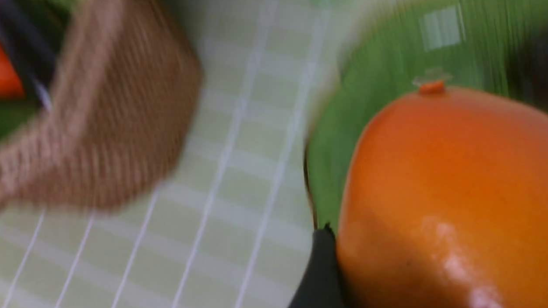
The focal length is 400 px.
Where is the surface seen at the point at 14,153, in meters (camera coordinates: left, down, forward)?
(0.136, 0.000, 0.211)

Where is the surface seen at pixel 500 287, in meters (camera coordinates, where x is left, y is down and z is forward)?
(-0.040, 0.024, 0.069)

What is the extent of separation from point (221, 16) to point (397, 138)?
11.61 inches

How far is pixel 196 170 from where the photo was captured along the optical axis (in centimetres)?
33.0

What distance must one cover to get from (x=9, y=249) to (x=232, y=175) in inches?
8.52

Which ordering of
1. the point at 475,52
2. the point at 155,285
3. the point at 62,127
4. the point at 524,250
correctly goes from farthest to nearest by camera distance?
1. the point at 155,285
2. the point at 475,52
3. the point at 62,127
4. the point at 524,250

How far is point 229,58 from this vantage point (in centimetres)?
34.2

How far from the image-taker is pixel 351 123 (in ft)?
0.871

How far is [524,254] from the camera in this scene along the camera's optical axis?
2.74 inches

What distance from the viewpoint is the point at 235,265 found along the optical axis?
0.305 meters

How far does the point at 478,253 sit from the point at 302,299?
0.036m

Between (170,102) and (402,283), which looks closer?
(402,283)

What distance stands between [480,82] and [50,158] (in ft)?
0.895

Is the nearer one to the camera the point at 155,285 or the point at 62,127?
the point at 62,127

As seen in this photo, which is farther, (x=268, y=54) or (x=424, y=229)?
(x=268, y=54)

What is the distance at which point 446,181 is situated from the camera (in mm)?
79

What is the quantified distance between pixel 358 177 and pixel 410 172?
0.014 m

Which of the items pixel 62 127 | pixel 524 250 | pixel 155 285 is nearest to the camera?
pixel 524 250

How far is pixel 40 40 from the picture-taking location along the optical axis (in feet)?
0.874

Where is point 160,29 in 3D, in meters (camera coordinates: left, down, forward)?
(0.077, -0.085, 0.275)

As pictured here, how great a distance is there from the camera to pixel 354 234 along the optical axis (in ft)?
0.297

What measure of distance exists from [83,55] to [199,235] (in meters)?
0.161

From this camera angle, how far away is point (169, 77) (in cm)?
28.9
